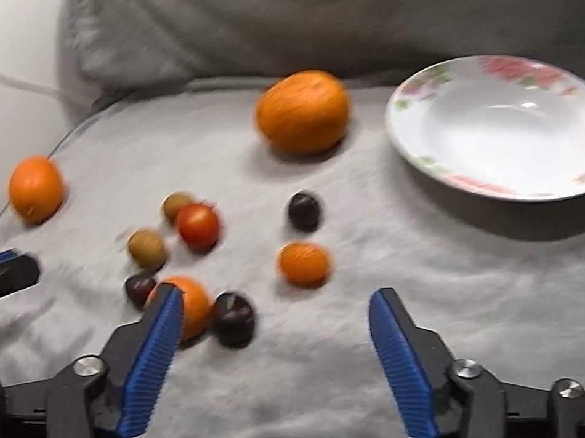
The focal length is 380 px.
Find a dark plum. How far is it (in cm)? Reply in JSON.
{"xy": [304, 210], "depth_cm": 23.5}
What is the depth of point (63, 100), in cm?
48.3
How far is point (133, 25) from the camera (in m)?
0.433
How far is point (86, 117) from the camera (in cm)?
51.2
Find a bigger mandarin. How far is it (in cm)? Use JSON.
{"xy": [193, 307], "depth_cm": 19.2}
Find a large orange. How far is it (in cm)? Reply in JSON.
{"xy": [36, 188], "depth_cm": 33.0}
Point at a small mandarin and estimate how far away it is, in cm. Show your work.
Pixel: (303, 263)
Edges: (277, 265), (332, 265)
Apparent span = 332 - 277 = 55 px
True span ≈ 3.1 cm
Distance from the camera = focal length × true span / apparent span = 380 × 3.1 / 55 = 21.4 cm
